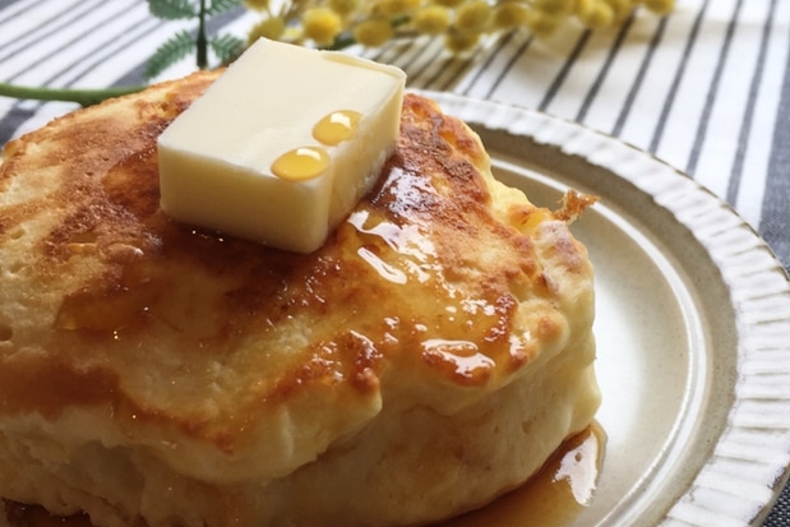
distance from camera to the butter pat @ [281, 146]? Round it. 23 centimetres.
Is point [329, 402] at less than 30 centimetres from the camera? Yes.
Find the depth of point [562, 457]. Round it. 24 centimetres.
